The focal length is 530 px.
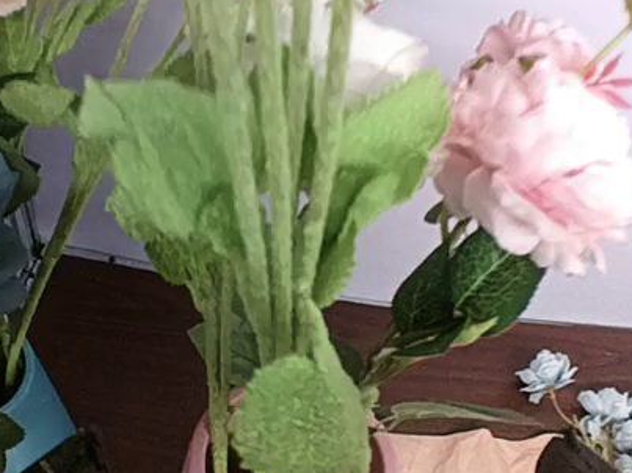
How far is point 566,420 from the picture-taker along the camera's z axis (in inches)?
21.86

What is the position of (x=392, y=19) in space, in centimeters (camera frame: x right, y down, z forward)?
(6.4, -18.0, 41.1)

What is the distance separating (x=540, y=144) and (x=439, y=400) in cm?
47.7

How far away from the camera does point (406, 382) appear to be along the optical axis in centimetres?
56.0

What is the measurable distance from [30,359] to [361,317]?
412mm

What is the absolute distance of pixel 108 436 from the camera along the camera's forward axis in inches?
17.65

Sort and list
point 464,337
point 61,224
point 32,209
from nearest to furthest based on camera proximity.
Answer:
point 464,337
point 61,224
point 32,209

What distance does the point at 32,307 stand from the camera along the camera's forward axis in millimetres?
251

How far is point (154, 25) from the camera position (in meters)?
0.415

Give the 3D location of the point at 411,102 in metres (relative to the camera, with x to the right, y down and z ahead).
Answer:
(0.025, -0.034, 0.131)

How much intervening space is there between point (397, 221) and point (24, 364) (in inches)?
15.61

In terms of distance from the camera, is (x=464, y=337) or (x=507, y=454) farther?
(x=507, y=454)

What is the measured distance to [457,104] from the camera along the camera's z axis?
0.149 metres

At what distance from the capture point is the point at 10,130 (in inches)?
8.35

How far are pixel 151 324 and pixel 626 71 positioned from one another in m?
0.551

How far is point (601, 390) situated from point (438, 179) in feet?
1.837

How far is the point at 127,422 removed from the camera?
46.3 centimetres

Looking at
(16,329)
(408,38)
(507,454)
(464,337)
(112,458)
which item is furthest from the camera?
(507,454)

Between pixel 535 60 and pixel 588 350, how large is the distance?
0.589 metres

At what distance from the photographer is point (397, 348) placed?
0.647 ft

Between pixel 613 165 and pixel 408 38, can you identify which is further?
pixel 408 38

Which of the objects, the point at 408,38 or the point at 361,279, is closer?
the point at 408,38

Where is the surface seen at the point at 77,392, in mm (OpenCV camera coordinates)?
(-234, 156, 470)
